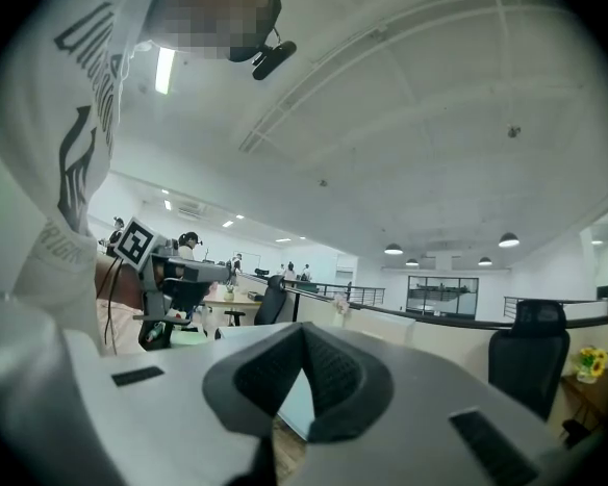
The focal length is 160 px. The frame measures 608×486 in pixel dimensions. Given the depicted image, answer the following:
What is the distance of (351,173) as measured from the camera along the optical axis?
3306 mm

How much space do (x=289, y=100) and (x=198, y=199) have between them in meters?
2.164

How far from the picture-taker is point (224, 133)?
7.837 ft

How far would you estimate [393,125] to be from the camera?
2.008 m

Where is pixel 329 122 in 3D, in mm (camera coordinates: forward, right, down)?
(2222, 427, -2020)

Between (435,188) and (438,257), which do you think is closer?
(435,188)

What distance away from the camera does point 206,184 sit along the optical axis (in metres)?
2.434

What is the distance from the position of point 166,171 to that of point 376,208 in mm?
5012

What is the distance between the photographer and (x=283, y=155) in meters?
3.030

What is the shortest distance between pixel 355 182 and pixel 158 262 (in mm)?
3966

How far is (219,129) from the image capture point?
2.286 metres

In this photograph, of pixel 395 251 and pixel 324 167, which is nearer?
pixel 324 167

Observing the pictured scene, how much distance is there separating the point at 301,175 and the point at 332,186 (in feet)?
2.791

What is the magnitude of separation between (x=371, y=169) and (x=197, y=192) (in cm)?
346.5

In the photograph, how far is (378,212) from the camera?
4.486 m

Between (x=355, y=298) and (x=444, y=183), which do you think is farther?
(x=355, y=298)

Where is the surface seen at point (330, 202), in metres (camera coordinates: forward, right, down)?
(4.268, 0.744, -1.139)

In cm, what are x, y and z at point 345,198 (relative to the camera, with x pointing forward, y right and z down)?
(418.6, 114.4, -124.7)

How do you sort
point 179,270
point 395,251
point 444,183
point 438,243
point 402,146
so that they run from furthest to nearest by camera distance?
point 438,243
point 395,251
point 444,183
point 402,146
point 179,270

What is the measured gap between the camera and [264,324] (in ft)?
4.885

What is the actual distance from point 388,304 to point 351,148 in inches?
284.34

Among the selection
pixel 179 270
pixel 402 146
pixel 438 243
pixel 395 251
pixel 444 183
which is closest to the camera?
pixel 179 270

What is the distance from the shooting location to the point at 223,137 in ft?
8.128
